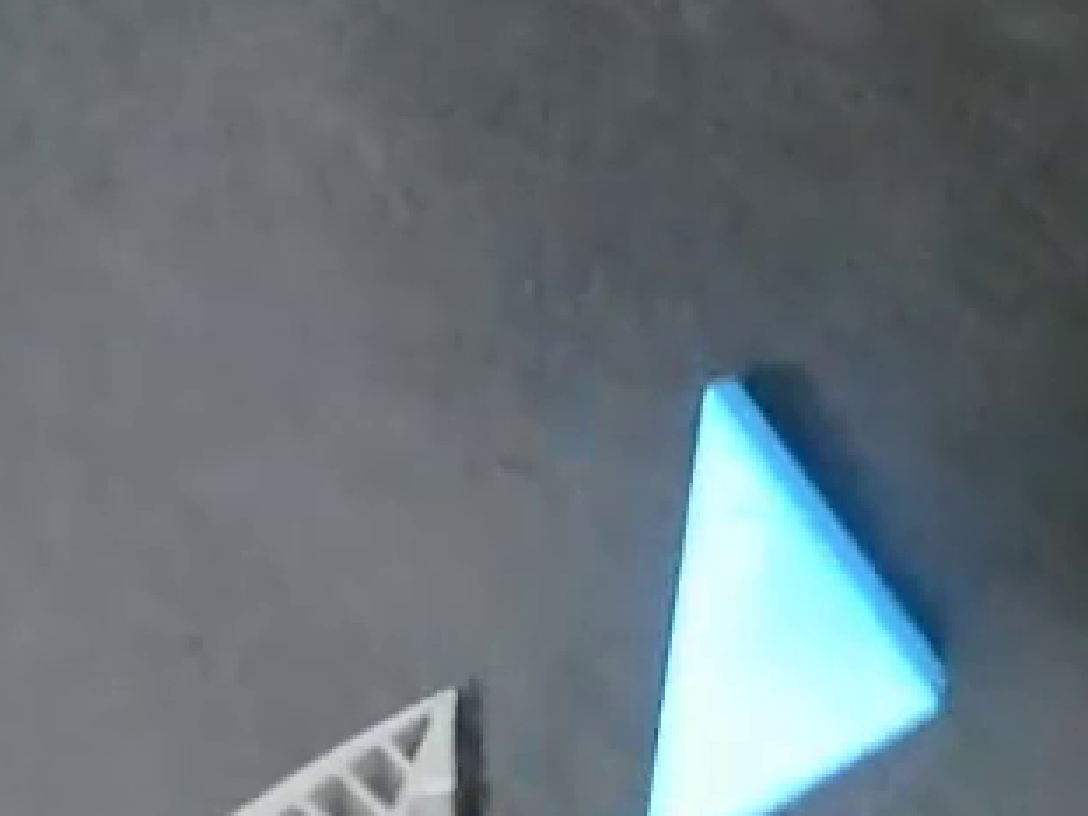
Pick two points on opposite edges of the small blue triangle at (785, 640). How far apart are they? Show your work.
Physical size ≈ 2.4 cm
Edge pixels: (674, 627), (942, 660)
Size in pixels = √((942 − 674)² + (660 − 627)²) = 270 px
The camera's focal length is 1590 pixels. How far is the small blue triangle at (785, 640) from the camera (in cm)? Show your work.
Distance from the camera = focal length × physical size / size in pixels = 1590 × 2.4 / 270 = 14.1 cm
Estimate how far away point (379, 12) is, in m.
0.147
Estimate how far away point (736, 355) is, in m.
0.142
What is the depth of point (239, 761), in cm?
16.8
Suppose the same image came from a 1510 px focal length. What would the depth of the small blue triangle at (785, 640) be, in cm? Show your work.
Distance from the camera = focal length × physical size / size in pixels = 1510 × 2.4 / 270 = 13.4 cm
